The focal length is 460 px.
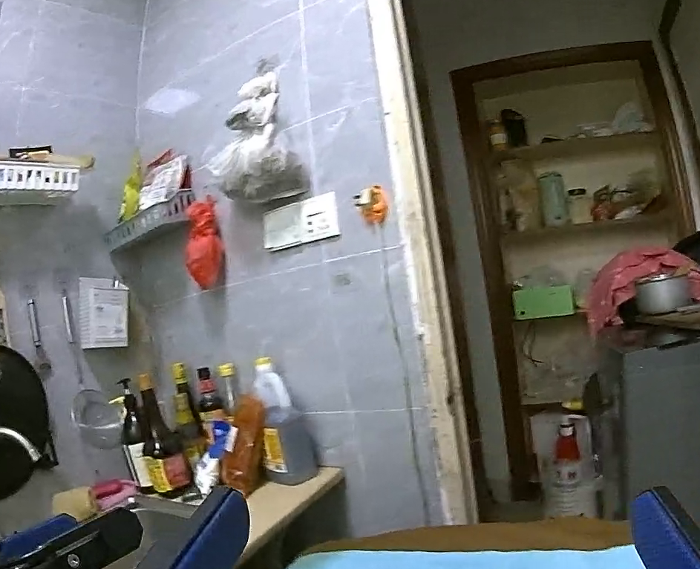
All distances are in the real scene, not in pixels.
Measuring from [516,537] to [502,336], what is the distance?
5.092 ft

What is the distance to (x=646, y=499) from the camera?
8.3cm

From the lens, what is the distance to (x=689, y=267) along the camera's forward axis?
1.302m

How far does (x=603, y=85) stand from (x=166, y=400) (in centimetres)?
217.6

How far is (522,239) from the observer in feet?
6.535

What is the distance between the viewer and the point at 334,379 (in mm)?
894

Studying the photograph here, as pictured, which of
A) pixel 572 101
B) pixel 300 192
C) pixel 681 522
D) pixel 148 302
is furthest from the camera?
pixel 572 101

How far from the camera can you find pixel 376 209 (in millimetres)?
822

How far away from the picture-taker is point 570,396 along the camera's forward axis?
5.820 feet

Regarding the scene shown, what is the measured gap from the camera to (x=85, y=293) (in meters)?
0.960

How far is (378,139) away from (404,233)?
0.191 meters

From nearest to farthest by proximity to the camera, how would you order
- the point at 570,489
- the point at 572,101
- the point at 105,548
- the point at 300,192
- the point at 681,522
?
the point at 681,522 < the point at 105,548 < the point at 300,192 < the point at 570,489 < the point at 572,101

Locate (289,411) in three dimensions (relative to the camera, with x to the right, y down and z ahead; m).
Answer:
(-0.121, 0.240, 0.859)

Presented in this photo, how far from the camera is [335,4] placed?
876 millimetres

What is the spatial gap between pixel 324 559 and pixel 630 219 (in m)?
1.843

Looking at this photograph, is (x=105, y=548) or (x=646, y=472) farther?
(x=646, y=472)

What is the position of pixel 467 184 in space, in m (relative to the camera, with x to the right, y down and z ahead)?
(0.517, -0.466, 2.008)

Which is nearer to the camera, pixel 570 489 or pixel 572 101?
pixel 570 489

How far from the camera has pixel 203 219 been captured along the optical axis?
979 millimetres

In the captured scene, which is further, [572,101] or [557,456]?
[572,101]

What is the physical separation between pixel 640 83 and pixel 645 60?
0.130 metres

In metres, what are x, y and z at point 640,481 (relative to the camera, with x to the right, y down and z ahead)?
(0.736, 0.492, 0.915)

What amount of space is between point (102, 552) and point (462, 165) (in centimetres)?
207.7
